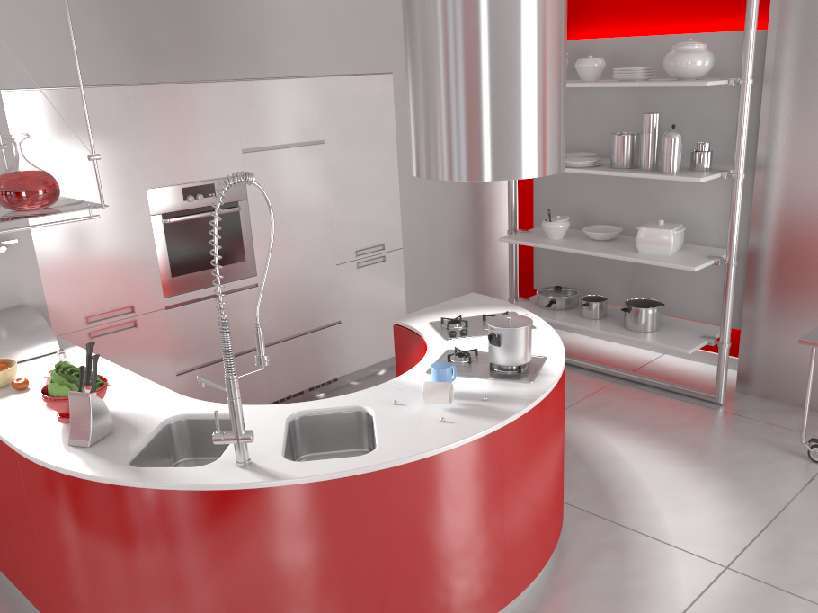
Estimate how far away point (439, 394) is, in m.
2.902
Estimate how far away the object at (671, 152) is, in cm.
462.3
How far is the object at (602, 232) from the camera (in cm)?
537.6
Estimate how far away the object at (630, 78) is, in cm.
481.6
